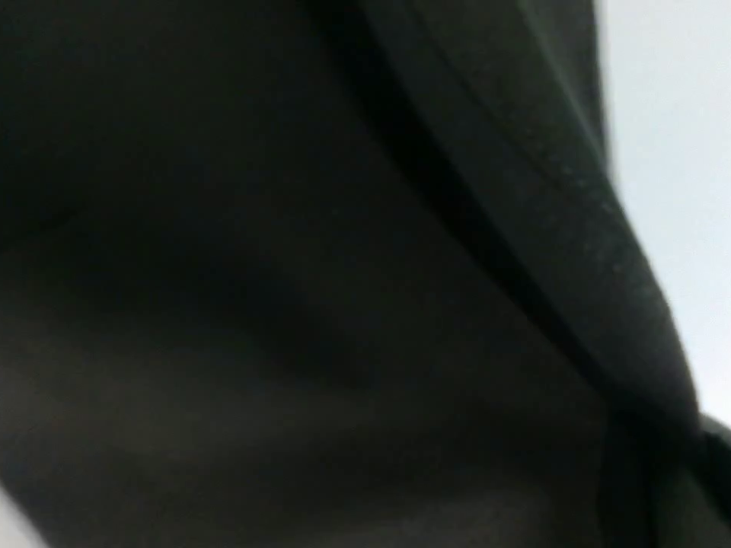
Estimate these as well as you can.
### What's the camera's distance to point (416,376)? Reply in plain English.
The camera sees point (416,376) at a depth of 0.208 metres.

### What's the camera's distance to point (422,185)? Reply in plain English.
The camera sees point (422,185) at a depth of 0.199 metres.

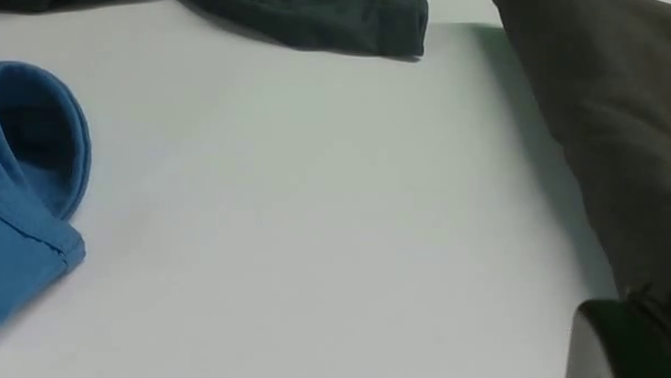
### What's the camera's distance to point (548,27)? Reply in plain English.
The camera sees point (548,27) at a depth of 0.435 metres.

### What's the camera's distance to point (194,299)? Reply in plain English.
The camera sees point (194,299) at a depth of 0.337 metres.

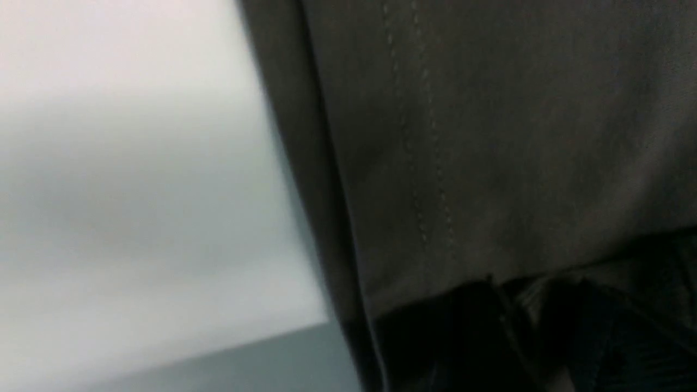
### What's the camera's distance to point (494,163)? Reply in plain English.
The camera sees point (494,163) at a depth of 0.105 metres.

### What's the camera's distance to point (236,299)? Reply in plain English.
The camera sees point (236,299) at a depth of 0.104 metres.

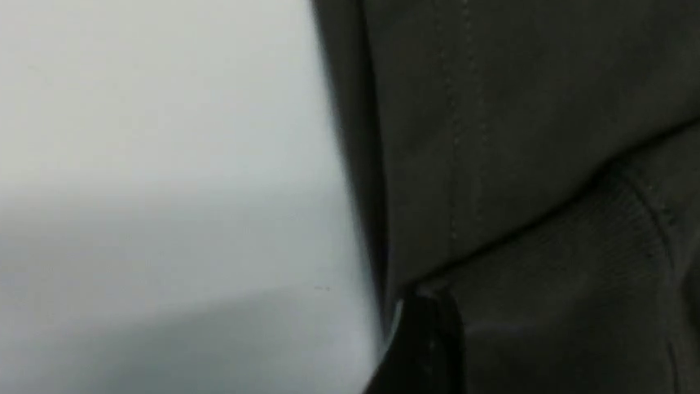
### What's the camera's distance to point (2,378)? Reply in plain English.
The camera sees point (2,378) at a depth of 0.148 metres.

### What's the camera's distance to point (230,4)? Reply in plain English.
The camera sees point (230,4) at a depth of 0.143 metres.

